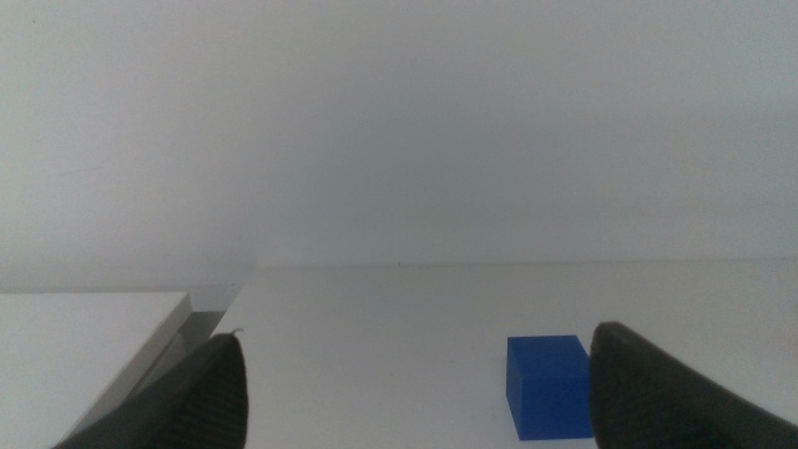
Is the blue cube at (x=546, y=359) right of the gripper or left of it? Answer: right
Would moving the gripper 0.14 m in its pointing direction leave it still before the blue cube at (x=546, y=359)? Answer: yes
